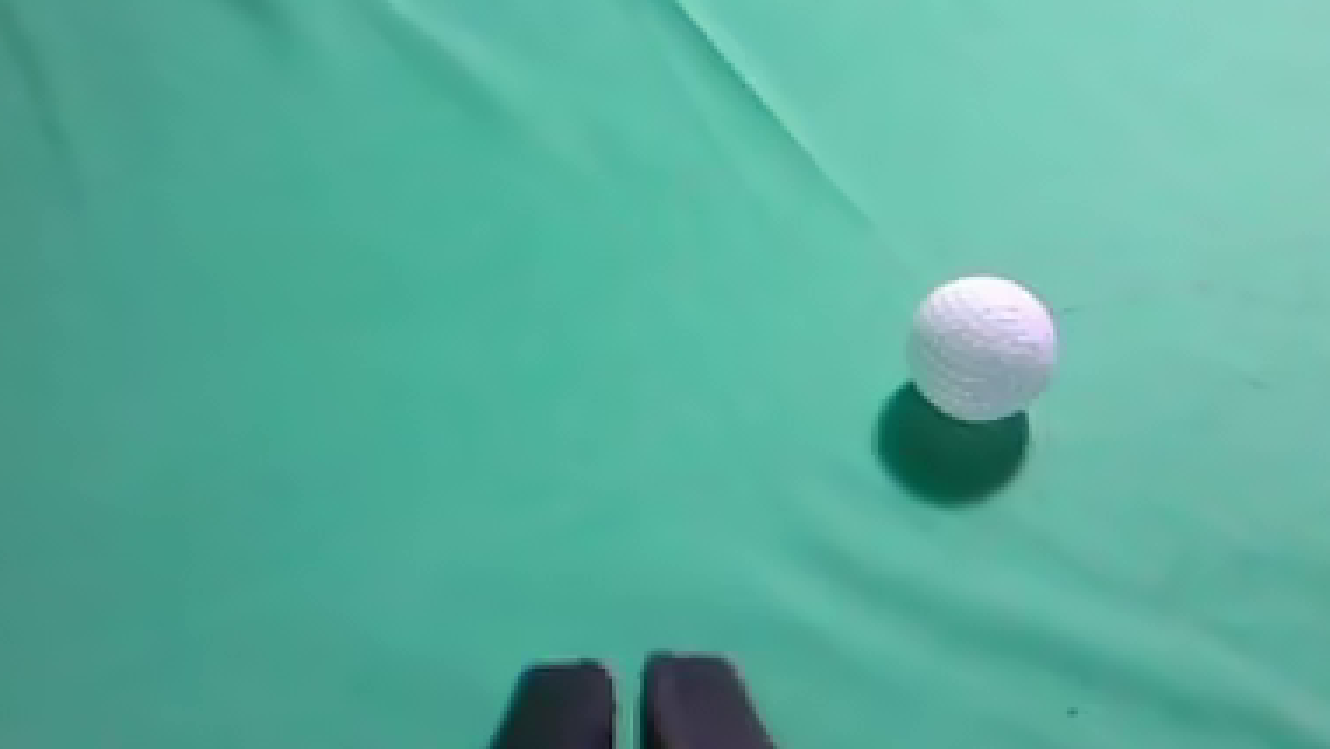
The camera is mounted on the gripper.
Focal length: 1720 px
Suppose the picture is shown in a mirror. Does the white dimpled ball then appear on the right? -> no
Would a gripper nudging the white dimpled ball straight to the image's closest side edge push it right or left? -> right
